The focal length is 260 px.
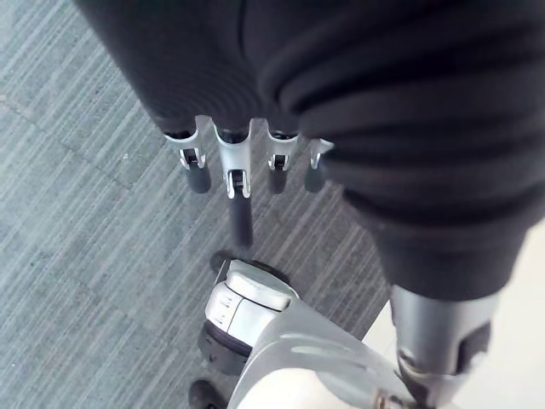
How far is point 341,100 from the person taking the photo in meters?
0.059

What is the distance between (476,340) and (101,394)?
0.781 m

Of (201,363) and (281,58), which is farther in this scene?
(201,363)

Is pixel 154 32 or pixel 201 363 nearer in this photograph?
pixel 154 32

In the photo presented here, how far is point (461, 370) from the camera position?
95mm

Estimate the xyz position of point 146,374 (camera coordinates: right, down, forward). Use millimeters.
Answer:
(-310, 374, 590)

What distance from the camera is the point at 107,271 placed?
583 mm

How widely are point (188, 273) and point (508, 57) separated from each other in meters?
0.627

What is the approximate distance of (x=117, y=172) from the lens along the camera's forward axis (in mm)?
568

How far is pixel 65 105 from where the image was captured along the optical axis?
0.561 meters

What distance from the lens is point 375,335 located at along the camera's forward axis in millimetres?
581

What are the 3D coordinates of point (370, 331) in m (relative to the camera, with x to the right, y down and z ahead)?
(0.208, 0.281, 0.601)

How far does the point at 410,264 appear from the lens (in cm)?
7.3

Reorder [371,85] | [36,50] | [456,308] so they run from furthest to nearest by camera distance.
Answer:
[36,50] → [456,308] → [371,85]

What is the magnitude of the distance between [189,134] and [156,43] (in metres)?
0.062

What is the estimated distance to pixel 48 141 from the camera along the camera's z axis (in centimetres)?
56.0

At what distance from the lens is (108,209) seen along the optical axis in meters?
0.569

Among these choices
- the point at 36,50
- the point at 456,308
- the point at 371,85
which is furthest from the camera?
the point at 36,50

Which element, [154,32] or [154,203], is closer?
[154,32]

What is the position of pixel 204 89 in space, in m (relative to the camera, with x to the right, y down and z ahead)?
(-0.023, -0.037, 0.079)

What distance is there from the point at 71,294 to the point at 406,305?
2.394 ft

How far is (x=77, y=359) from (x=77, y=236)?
27.9cm

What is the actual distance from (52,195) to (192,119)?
662 mm
